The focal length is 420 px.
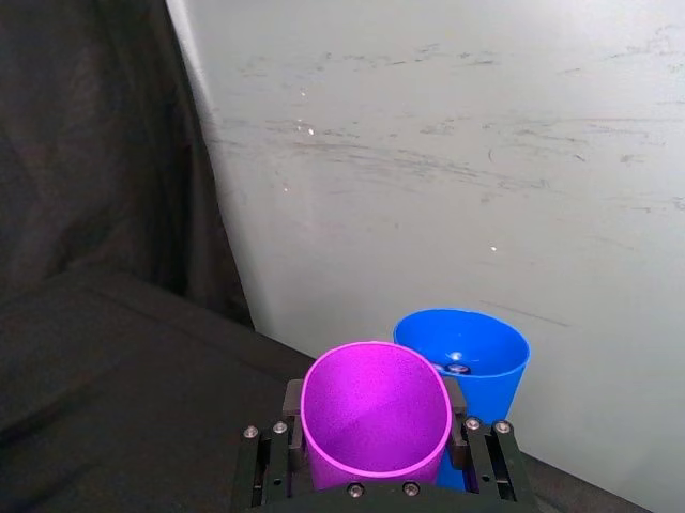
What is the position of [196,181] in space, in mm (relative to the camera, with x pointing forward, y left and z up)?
(853, 294, 154)

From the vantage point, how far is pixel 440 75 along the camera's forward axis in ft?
1.721

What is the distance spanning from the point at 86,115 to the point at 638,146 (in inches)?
30.60

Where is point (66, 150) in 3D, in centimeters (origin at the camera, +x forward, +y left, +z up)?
(68.1, 44.8, 17.5)

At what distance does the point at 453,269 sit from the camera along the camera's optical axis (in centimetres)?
63.6

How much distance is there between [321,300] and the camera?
881 mm

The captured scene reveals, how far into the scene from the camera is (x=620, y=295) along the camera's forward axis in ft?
1.631

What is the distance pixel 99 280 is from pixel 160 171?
23.7 centimetres

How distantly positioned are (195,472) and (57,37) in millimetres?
665

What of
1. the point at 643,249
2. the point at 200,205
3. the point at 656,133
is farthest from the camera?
the point at 200,205

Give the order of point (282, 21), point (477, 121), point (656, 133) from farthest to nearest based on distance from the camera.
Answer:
1. point (282, 21)
2. point (477, 121)
3. point (656, 133)

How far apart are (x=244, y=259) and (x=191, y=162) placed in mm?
260

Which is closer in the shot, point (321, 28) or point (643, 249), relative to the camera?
point (643, 249)

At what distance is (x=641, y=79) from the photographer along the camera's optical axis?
0.403 metres

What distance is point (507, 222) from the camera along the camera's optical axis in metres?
0.549

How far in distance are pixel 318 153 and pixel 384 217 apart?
15.9 centimetres

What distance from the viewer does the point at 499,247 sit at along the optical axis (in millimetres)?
571

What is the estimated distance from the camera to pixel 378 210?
0.680 m

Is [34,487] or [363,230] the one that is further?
[363,230]

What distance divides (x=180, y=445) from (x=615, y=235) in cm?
50.6

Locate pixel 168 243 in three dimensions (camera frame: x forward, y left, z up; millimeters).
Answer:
(851, 350, 28)

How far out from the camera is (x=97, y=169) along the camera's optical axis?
0.718m

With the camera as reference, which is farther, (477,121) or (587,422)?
(587,422)
